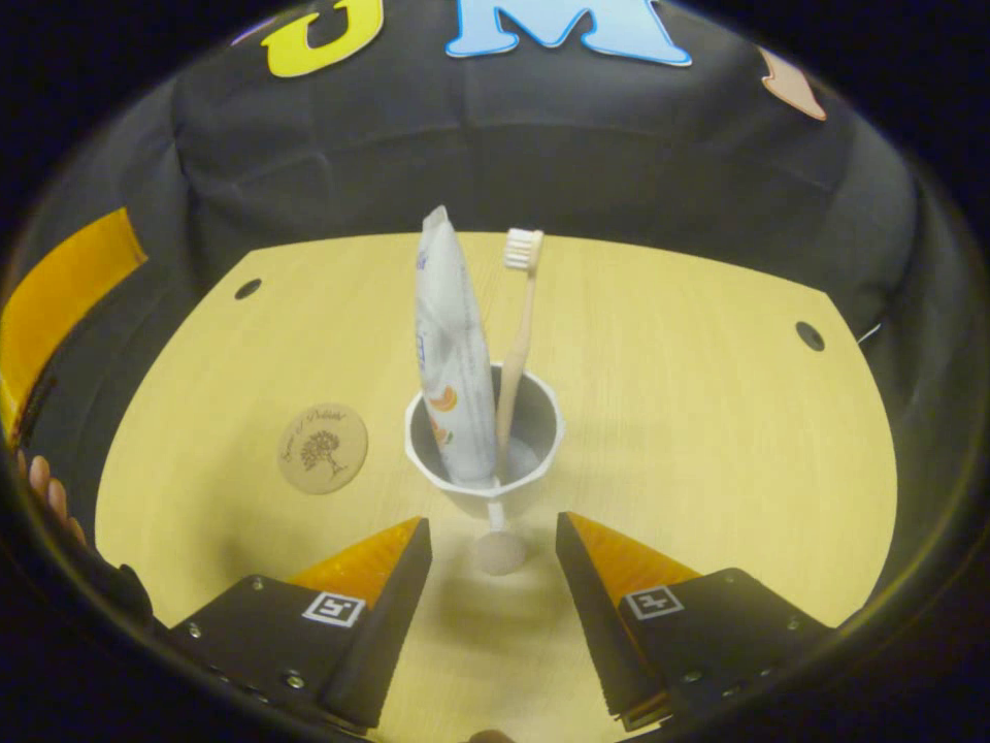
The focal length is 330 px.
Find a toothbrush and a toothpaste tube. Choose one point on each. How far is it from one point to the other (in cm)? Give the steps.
Toothbrush: at (524, 240), depth ≈ 13.1 cm
Toothpaste tube: at (451, 336), depth ≈ 13.3 cm
Offset in the image plane ≈ 5.7 cm
Depth offset = 13.3 - 13.1 = 0.2 cm
Straight-line distance = √(offset in the image plane² + depth offset²) = √(5.7² + 0.2²) = 5.7 cm
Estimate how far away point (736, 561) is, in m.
0.163
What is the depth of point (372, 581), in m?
0.086
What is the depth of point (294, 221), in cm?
55.8
